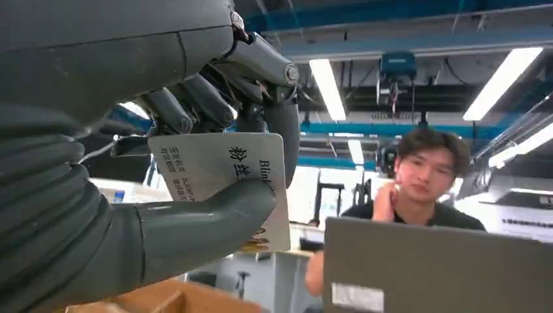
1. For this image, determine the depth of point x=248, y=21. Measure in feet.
I'd say 8.6 feet.
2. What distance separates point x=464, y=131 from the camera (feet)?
Looks like 13.3 feet.
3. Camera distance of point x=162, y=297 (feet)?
That's 1.0 feet.
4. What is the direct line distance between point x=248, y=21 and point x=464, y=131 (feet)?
About 11.3 feet.
